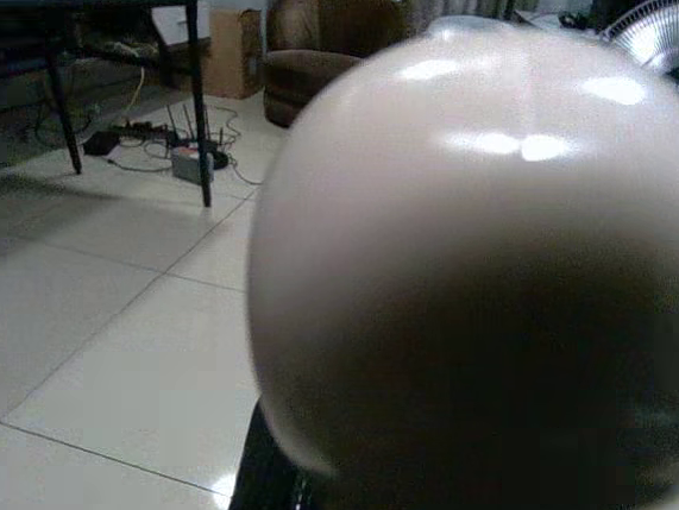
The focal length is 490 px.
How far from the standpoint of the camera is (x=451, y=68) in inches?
2.87

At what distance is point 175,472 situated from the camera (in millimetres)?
830

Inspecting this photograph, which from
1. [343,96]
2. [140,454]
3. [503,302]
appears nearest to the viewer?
[503,302]

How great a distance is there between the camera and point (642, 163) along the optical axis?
2.49 inches

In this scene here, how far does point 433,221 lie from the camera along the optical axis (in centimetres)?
6.1

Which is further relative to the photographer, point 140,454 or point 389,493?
point 140,454

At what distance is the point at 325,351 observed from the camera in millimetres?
74

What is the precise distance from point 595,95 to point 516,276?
0.101 ft

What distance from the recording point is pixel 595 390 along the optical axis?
0.064 metres

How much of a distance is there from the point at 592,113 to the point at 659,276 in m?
0.024

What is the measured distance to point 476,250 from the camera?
60mm

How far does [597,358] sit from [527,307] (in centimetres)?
1.3

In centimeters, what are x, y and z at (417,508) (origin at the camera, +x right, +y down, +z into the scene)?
(1.3, 4.1, 7.6)

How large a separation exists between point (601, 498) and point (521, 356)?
0.035 meters

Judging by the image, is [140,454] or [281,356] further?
[140,454]

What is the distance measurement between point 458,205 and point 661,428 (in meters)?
0.047

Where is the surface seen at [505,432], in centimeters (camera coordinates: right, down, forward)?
(2.3, 2.4, 6.5)

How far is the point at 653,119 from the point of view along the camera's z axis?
68mm

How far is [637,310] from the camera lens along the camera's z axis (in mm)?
62

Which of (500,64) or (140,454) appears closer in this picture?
(500,64)

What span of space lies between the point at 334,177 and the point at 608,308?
0.134 feet

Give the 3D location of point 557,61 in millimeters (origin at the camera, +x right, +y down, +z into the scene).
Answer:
(34, -30, 74)

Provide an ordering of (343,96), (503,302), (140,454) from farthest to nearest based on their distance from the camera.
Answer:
(140,454)
(343,96)
(503,302)
